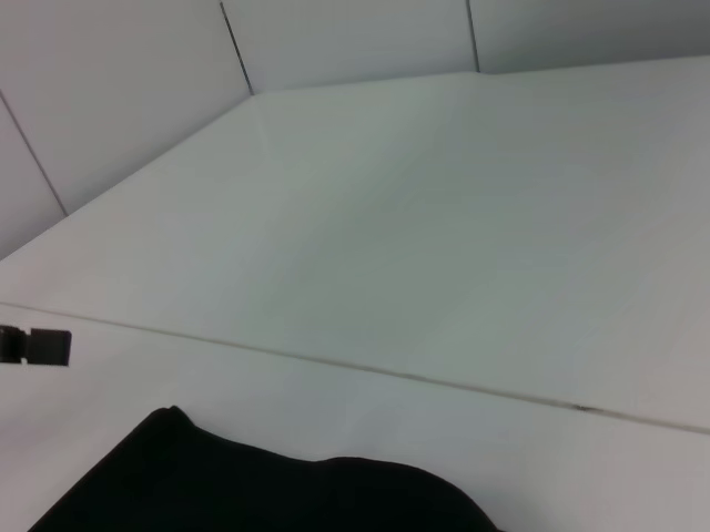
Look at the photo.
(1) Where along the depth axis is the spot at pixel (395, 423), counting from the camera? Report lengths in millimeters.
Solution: 407 mm
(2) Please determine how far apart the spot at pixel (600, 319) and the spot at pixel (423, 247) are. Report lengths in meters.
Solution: 0.178 m
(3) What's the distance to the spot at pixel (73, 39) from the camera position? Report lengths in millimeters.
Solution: 870 mm
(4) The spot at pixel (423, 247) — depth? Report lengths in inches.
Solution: 22.7 in
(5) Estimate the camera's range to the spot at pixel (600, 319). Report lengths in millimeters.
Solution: 441 mm
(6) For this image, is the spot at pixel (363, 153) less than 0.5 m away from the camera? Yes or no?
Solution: No
